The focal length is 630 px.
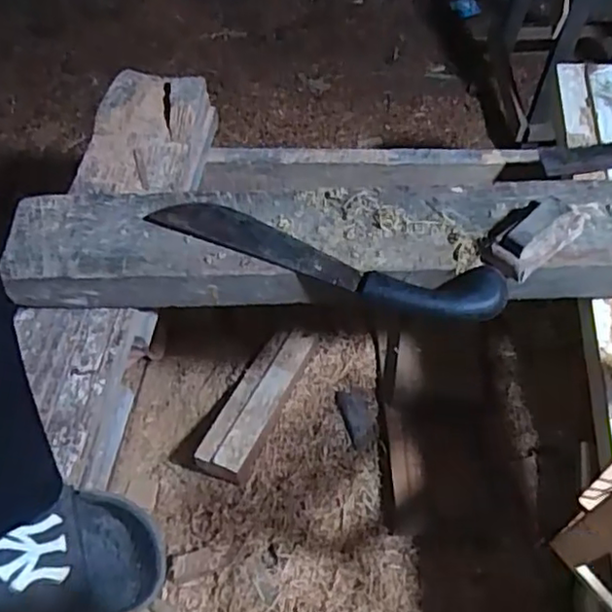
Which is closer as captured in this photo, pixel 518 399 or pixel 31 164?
pixel 518 399

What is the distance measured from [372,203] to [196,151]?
30.9 centimetres

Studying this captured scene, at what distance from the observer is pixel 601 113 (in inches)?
33.50

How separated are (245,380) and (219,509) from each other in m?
0.22

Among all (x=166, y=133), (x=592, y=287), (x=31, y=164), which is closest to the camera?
(x=592, y=287)

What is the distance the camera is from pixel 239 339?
1.26 metres

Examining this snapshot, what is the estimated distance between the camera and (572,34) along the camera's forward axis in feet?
5.45

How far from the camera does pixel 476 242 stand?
0.64m

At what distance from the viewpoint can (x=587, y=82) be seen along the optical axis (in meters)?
0.89

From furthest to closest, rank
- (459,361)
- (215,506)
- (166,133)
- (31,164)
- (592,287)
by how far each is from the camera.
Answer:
(31,164) → (459,361) → (215,506) → (166,133) → (592,287)

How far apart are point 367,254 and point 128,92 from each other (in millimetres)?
440

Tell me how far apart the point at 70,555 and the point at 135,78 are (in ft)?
2.00

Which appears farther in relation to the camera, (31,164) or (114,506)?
(31,164)

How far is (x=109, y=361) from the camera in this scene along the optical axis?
26.71 inches

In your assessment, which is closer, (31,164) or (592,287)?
(592,287)

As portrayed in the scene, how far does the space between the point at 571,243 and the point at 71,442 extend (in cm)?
53.9

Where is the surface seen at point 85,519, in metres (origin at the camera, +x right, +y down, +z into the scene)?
(-0.192, 0.185, 0.572)

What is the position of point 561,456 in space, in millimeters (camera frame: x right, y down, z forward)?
(416, 244, 1023)

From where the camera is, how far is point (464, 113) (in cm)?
172.8

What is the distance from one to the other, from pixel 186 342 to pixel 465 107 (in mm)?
1048

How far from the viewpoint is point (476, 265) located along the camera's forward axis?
2.074ft

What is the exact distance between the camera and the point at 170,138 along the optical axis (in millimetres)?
830

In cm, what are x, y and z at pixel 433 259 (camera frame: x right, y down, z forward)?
(13.2, -4.8, 64.2)
